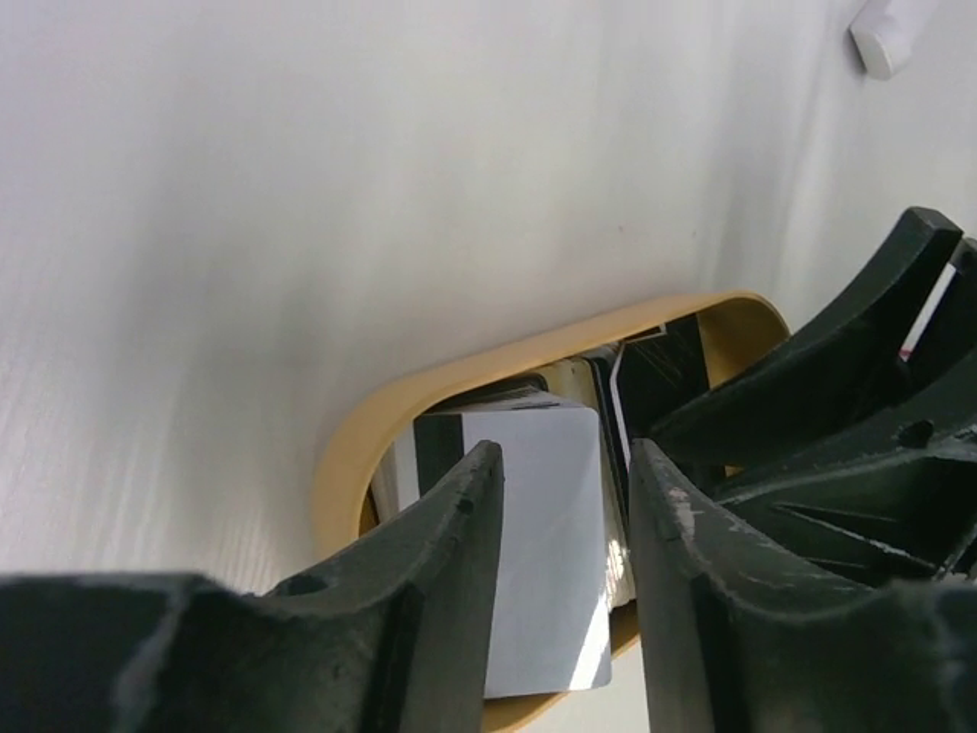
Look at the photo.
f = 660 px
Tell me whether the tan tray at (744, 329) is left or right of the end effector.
right
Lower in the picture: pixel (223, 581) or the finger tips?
pixel (223, 581)
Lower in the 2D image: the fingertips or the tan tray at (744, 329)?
the fingertips
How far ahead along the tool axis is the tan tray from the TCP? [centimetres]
10.9
